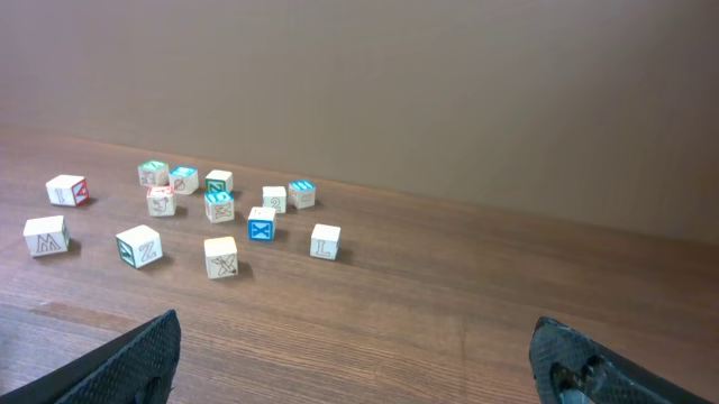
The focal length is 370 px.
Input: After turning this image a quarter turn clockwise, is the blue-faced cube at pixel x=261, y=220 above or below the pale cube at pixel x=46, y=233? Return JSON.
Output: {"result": "below"}
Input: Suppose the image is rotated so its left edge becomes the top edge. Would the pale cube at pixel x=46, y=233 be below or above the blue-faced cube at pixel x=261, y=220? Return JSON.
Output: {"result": "above"}
